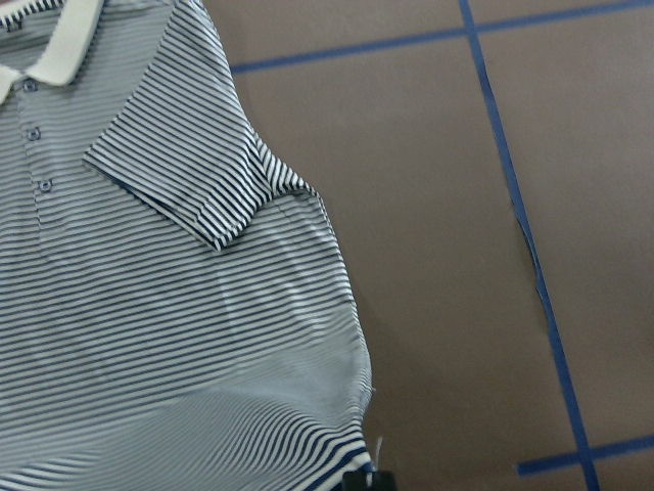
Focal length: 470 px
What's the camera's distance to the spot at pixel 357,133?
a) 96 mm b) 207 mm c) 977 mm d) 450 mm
d
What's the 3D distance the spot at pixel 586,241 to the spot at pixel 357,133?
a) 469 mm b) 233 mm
b
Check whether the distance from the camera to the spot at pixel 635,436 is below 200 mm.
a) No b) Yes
a
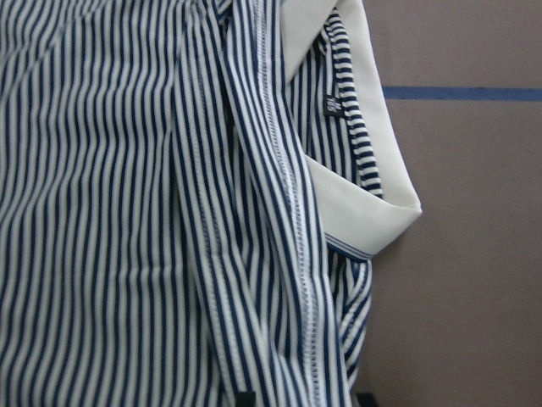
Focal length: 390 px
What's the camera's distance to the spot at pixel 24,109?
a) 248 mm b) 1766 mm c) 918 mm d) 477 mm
a
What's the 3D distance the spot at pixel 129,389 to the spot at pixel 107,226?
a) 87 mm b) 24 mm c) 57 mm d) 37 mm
a
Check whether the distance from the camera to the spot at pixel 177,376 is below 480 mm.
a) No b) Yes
b
